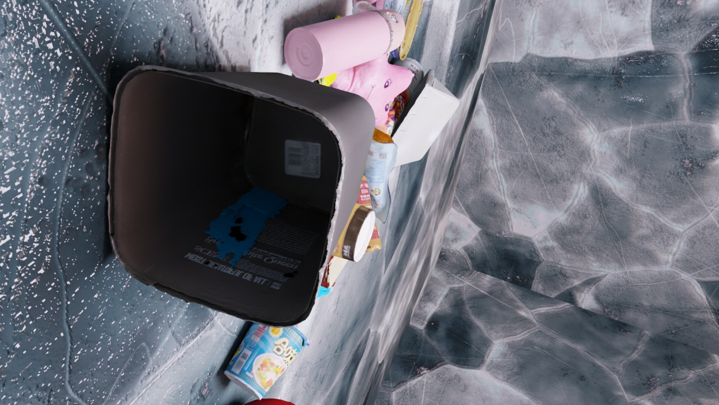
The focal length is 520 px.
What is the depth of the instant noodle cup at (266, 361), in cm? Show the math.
Edges: (294, 326), (242, 387)
Real size ≈ 12.4 cm
Size in pixels = √((294 − 242)² + (387 − 326)²) = 80 px
Depth = focal length × real size ÷ size in pixels = 520 × 12.4 ÷ 80 = 80.6 cm
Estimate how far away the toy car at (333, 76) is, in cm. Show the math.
Edges: (341, 16), (320, 84)
Real size ≈ 10.4 cm
Size in pixels = √((341 − 320)² + (84 − 16)²) = 71 px
Depth = focal length × real size ÷ size in pixels = 520 × 10.4 ÷ 71 = 76.2 cm
